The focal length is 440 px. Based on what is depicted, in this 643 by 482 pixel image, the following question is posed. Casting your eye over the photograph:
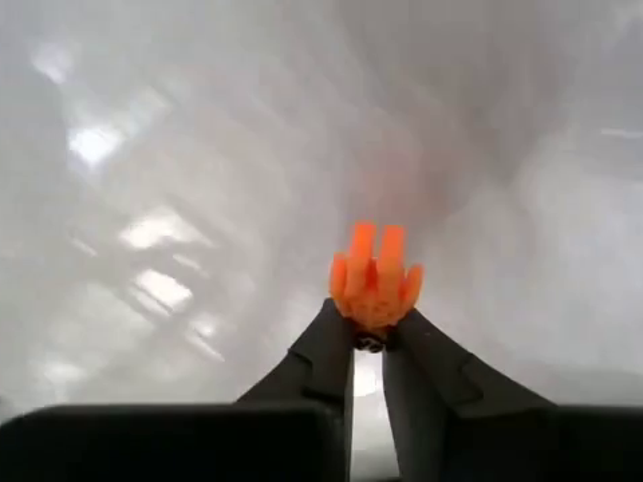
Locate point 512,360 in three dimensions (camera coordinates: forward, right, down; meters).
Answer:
(0.148, 0.066, 0.042)

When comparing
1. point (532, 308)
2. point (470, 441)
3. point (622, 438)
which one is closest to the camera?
point (622, 438)

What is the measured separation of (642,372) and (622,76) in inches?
4.17

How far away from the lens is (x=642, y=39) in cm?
8.2

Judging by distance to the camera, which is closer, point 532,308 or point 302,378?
point 302,378

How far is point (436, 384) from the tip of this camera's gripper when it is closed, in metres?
0.044

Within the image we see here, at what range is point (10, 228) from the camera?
0.139m

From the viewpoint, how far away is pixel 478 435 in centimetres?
5.3

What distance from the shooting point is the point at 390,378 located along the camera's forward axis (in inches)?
3.75

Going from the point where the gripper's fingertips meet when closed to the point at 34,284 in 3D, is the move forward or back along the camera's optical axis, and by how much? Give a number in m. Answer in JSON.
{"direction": "forward", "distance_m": 0.036}

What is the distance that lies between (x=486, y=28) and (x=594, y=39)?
21mm

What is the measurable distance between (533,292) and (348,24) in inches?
3.61

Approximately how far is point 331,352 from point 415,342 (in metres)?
0.016

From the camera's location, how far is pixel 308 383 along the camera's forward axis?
63mm

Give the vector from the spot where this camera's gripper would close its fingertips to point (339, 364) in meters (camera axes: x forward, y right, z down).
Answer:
(-0.038, -0.009, 0.001)

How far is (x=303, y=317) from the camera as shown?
0.148 meters

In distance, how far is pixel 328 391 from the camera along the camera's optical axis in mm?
62

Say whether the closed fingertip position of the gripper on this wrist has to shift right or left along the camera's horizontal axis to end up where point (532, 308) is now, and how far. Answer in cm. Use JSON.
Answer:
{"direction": "right", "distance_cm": 5.3}

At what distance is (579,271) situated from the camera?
0.120 metres

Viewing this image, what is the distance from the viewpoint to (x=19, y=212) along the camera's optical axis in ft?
0.452

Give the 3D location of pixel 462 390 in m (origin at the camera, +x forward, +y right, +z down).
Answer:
(0.062, 0.020, 0.022)

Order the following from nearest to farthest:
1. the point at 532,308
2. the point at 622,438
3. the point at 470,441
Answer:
1. the point at 622,438
2. the point at 470,441
3. the point at 532,308

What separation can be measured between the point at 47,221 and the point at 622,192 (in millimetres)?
164

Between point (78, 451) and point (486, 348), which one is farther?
point (486, 348)

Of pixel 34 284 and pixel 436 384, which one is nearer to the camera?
pixel 436 384

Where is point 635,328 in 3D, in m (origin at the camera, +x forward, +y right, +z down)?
(0.130, 0.096, 0.027)

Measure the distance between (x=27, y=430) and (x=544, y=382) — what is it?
16.1 centimetres
